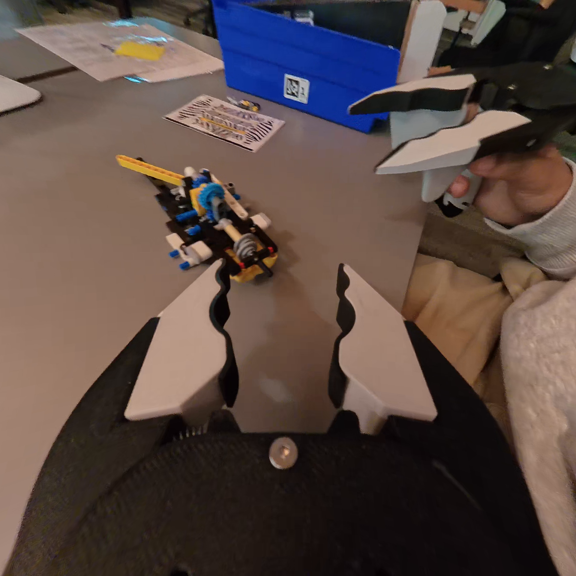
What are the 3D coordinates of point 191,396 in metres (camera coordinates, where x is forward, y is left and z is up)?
(0.064, 0.026, -0.029)

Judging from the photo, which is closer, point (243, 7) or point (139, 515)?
point (139, 515)

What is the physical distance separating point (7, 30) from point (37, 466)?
36.71 inches

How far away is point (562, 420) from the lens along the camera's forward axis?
0.132 meters

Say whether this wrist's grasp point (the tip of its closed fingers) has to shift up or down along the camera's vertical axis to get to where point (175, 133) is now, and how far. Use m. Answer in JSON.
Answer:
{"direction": "up", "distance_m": 0.192}

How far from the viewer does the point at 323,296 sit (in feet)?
0.697

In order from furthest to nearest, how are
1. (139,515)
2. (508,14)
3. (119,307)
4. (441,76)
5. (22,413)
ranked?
(508,14), (441,76), (119,307), (22,413), (139,515)

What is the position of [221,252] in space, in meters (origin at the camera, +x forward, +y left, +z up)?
(0.179, 0.049, 0.026)

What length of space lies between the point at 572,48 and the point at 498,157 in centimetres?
10.5

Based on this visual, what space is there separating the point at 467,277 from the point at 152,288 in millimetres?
339

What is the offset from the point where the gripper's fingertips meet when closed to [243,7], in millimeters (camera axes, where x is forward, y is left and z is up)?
(178, 61, 370)

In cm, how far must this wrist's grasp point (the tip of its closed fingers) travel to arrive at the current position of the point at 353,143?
32.0

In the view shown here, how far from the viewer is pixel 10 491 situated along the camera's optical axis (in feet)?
0.403

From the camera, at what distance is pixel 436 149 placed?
16.6cm

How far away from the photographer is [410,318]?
23.1cm

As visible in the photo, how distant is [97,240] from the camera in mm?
215

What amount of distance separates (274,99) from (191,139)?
185 millimetres

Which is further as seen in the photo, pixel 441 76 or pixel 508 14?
pixel 508 14

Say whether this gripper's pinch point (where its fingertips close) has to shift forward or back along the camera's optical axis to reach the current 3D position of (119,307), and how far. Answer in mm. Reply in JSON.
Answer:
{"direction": "forward", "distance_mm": 30}

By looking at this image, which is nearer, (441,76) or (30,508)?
(30,508)

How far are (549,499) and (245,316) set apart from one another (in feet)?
0.659

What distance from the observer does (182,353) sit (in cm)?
7.7

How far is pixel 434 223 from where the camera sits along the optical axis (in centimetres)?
142.7

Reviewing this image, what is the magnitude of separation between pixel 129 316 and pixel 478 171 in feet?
0.967

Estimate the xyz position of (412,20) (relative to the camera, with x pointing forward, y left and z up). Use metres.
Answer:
(0.314, -0.162, 0.348)

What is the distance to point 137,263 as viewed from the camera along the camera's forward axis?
206 millimetres

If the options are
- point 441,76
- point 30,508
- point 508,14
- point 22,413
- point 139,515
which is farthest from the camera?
point 508,14
